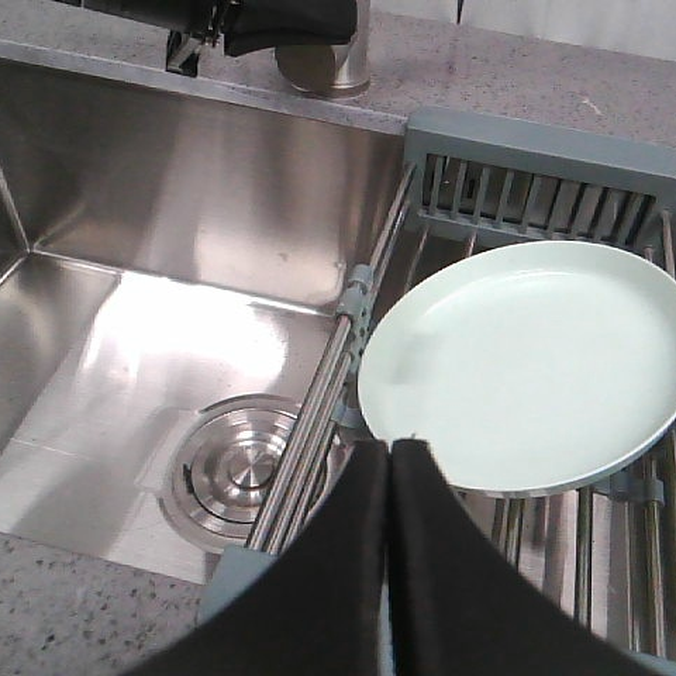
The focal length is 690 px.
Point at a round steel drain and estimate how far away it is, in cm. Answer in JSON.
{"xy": [245, 472], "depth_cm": 51.5}
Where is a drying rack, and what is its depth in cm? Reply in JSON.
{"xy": [548, 175], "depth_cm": 48.6}
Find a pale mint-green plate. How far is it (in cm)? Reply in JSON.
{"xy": [534, 364], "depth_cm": 39.5}
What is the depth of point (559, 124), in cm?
51.9
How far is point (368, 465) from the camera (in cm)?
10.4
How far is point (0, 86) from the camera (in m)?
0.54
